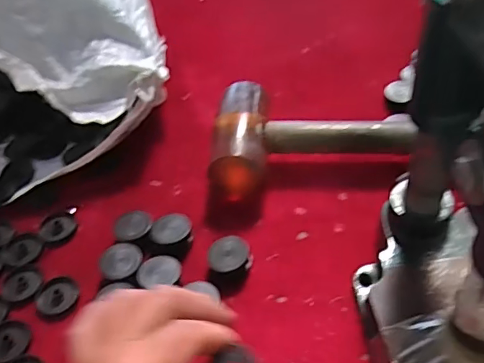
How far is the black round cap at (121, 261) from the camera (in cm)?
40.1
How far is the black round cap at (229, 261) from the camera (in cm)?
39.5
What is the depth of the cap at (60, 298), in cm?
39.4
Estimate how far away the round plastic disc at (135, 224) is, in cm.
42.0
